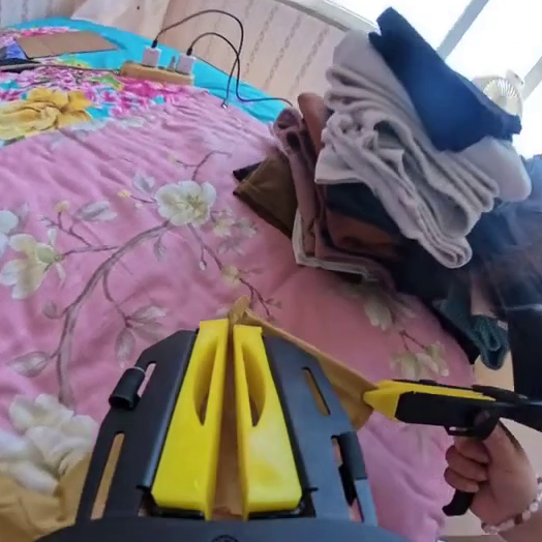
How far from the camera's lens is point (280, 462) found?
0.062m

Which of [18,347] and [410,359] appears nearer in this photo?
[18,347]

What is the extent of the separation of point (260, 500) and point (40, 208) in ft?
1.210

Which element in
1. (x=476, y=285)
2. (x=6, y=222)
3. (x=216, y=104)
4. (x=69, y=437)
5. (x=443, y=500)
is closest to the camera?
(x=69, y=437)

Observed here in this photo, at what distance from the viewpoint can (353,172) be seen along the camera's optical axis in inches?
12.65

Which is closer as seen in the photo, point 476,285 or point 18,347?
point 18,347

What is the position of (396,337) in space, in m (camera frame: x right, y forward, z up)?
(0.199, 0.429, -0.098)

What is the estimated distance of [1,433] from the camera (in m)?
0.143

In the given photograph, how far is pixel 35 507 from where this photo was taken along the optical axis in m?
0.123

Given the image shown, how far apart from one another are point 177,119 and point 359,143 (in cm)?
41.1

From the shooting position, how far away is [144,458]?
0.057 metres

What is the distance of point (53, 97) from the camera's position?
17.37 inches

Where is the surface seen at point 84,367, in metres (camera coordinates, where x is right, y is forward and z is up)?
(-0.164, 0.212, -0.080)

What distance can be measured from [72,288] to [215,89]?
0.717 m

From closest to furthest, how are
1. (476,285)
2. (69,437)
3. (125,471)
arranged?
(125,471), (69,437), (476,285)

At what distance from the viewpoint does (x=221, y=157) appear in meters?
0.493

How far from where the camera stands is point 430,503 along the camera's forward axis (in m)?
0.280

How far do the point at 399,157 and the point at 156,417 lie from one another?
0.330 metres

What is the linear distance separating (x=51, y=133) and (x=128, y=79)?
1.172 feet

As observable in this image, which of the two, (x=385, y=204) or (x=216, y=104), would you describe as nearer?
(x=385, y=204)

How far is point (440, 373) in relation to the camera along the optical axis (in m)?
0.435

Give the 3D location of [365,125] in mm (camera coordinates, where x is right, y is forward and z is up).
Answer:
(107, 303, 164)

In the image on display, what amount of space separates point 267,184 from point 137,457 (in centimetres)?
43.7
